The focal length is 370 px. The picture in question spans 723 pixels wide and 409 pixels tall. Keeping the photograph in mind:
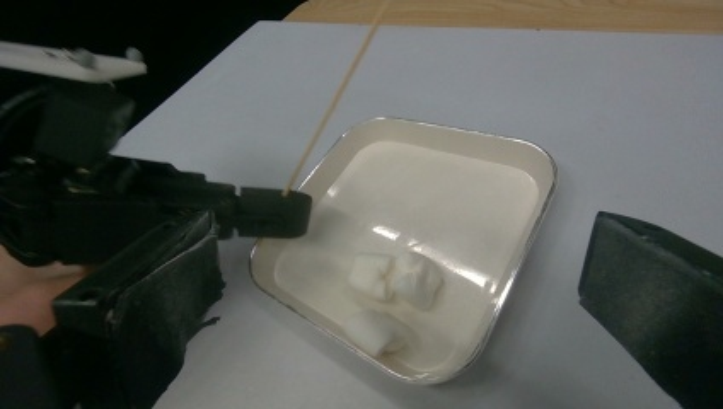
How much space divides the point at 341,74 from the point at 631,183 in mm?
268

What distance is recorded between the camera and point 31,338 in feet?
0.170

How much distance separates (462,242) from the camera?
210mm

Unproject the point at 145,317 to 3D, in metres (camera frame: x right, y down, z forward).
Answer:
(-0.036, 0.019, 0.062)

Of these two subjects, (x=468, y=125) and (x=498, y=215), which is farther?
(x=468, y=125)

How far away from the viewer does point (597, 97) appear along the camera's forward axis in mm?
243

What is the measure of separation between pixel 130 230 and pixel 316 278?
10.3 centimetres

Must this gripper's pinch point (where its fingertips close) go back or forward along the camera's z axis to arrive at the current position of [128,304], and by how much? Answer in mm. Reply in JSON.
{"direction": "back", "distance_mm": 55}

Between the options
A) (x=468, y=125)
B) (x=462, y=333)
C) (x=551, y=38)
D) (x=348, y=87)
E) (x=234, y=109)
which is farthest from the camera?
(x=234, y=109)

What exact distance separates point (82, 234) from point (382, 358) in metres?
0.151

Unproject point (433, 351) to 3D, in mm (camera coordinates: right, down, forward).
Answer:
(35, 71, 178)

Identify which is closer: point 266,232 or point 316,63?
point 266,232

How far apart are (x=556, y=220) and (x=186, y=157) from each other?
0.336 m

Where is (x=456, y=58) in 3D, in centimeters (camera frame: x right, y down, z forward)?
(8.3, -12.7, 32.3)

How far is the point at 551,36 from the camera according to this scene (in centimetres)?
29.8

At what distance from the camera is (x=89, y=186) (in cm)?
17.3

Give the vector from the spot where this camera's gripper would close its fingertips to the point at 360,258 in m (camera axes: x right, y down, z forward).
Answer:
(-0.009, 0.023, 0.092)

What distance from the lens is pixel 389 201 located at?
0.808 feet

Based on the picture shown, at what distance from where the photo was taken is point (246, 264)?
0.256 meters

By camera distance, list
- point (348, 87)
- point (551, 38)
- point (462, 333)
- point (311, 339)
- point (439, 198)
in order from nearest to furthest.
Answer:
1. point (462, 333)
2. point (311, 339)
3. point (439, 198)
4. point (551, 38)
5. point (348, 87)

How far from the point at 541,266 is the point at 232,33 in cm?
65.4

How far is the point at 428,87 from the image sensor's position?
31.0 cm

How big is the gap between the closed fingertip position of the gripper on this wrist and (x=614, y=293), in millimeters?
58

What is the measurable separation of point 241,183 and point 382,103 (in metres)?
0.139

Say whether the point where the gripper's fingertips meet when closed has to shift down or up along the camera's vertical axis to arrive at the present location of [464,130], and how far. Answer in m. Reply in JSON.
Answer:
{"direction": "up", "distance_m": 0.054}

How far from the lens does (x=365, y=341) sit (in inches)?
6.76

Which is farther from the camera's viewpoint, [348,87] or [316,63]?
[316,63]
